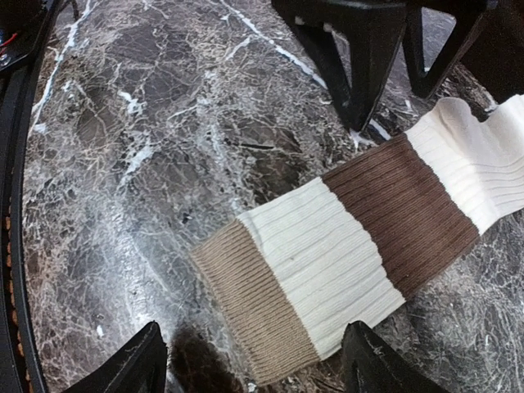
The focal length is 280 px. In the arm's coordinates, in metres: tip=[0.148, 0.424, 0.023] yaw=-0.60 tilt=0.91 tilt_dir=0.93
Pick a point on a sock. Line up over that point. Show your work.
Sock: pixel (333, 254)
Where the gripper would land: (253, 338)
Offset right in the picture ≈ 0.036 m
Offset up in the picture ≈ 0.036 m
Picture right, in the arm's axes = (cos(yaw), sin(yaw)) = (cos(-0.60), sin(-0.60)) = (0.825, -0.565)
Picture up, in the arm's axes = (-sin(yaw), cos(yaw)) = (0.565, 0.825)
Move = offset right · picture right + offset up · picture up = 0.036 · (0.825, -0.565) + 0.036 · (0.565, 0.825) = (0.050, 0.009) m
Goal = tip + move = (0.148, 0.424) + (0.050, 0.009) = (0.198, 0.433) m
Distance to move = √(0.050² + 0.009²) = 0.051 m
Lined up before moving (within 0.02 m)? 0.051 ≥ 0.02, so no
